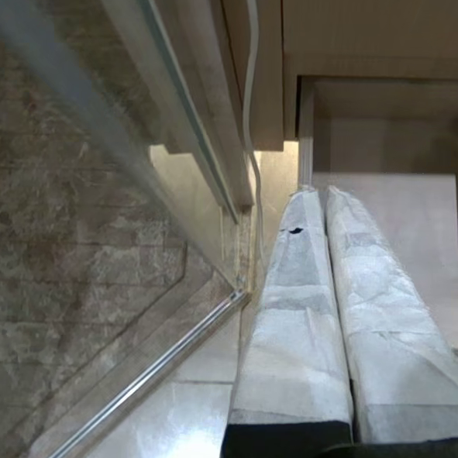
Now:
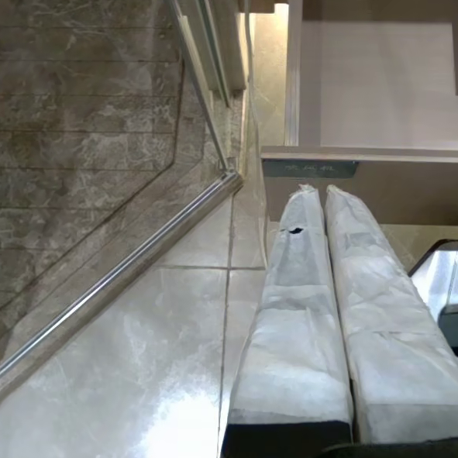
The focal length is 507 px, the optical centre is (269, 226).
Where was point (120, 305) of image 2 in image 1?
[133, 419]
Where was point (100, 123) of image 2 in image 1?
[112, 235]
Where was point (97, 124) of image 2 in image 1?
[109, 236]
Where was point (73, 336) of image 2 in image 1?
[87, 451]
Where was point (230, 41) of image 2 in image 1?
[241, 179]
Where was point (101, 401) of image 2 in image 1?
out of view
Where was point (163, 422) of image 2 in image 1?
out of view
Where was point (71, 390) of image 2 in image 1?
out of view
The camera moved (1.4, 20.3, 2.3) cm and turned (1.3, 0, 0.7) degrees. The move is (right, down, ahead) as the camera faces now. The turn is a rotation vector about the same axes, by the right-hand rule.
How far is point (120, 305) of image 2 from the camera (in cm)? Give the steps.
Same point in image 1: (133, 419)
Lens distortion: small
Corrected for the turn = (133, 419) rotated by (-1.3, 0, -0.7) degrees = (134, 434)
Parallax in y = 434 − 305 = 129 px
Pixels from centre = 434 − 226 = 208 px
Depth = (focal length × move down − pixels from centre × move ahead) ÷ parallax = (507 × 20.3 − 208 × 2.3) ÷ 129 = (10292.1 − 478.4) ÷ 129 = 9813.7 ÷ 129 = 76.1 cm
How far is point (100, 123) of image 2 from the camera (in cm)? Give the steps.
Same point in image 1: (112, 235)
Lens distortion: small
Corrected for the turn = (112, 235) rotated by (-1.3, 0, -0.7) degrees = (112, 248)
Parallax in y = 248 − 123 = 125 px
Pixels from centre = 248 − 226 = 22 px
Depth = (focal length × move down − pixels from centre × move ahead) ÷ parallax = (507 × 20.3 − 22 × 2.3) ÷ 125 = (10292.1 − 50.6) ÷ 125 = 10241.5 ÷ 125 = 81.9 cm
